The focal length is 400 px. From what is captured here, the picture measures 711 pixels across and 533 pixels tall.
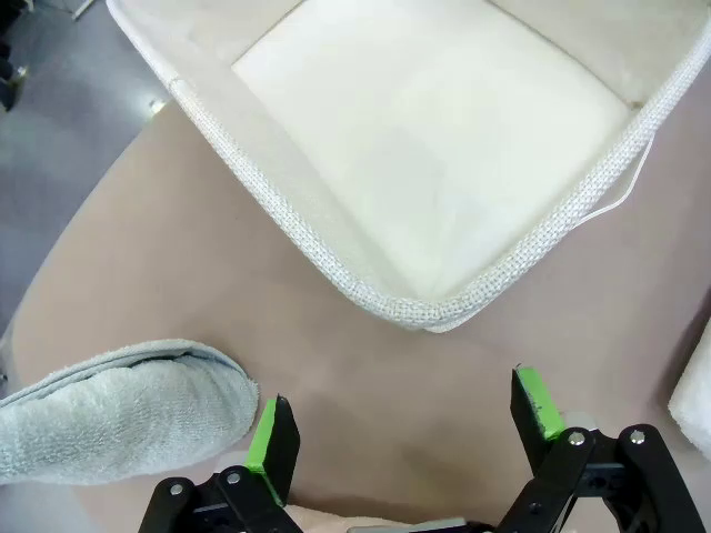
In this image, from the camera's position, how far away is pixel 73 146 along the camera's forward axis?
162.0 cm

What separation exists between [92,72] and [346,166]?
2.25 m

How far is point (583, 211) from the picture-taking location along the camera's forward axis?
0.324 feet

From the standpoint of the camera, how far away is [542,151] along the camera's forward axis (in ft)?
0.75

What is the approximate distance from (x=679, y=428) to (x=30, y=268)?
235.3 cm

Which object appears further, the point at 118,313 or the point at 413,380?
the point at 118,313

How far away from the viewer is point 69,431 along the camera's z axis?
12.6cm

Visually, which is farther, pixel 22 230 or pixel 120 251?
pixel 22 230

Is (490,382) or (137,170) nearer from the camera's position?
(490,382)

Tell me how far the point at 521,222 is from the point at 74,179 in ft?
6.61

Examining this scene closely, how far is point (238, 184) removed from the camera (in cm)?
28.4

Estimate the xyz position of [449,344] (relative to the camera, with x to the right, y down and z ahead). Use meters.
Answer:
(0.058, 0.045, 0.237)

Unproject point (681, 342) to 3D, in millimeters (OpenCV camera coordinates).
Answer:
(214, 47, 198)

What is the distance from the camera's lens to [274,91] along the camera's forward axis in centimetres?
28.0

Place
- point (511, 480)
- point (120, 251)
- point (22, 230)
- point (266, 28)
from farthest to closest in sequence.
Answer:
point (22, 230), point (120, 251), point (266, 28), point (511, 480)

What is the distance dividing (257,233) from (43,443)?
0.641 ft

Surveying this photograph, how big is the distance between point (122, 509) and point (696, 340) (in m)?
0.49

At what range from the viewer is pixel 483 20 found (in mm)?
249

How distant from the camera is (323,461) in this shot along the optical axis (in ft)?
0.81

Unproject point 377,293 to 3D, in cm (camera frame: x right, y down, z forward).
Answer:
(0.6, 0.6, 10.9)

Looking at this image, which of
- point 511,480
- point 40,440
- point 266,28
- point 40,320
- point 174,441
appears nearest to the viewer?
point 40,440

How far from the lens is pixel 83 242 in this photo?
32.3cm

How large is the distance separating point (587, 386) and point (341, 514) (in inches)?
7.13
